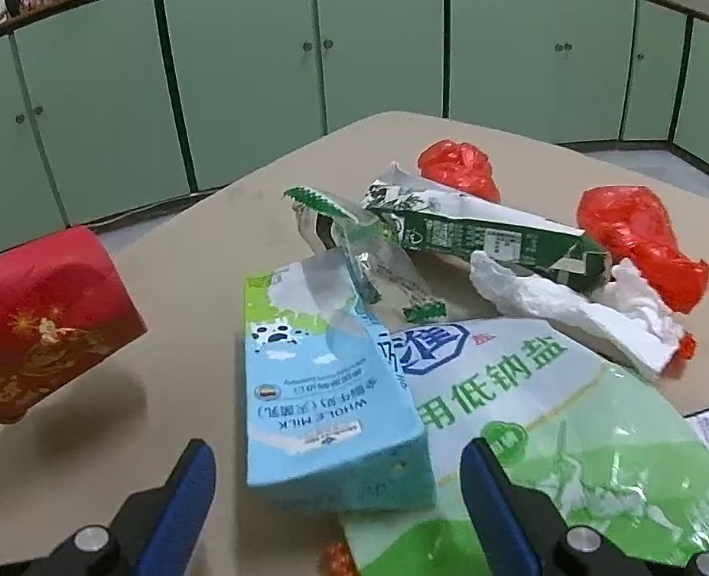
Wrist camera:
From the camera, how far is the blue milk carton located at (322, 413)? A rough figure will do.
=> 13 cm
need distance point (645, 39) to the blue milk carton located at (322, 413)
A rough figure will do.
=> 218 cm
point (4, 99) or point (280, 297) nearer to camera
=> point (280, 297)
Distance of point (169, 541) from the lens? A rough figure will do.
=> 8 cm
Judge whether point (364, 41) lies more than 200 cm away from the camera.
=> no
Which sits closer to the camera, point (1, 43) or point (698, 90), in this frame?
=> point (1, 43)
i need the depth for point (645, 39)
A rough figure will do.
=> 151 cm
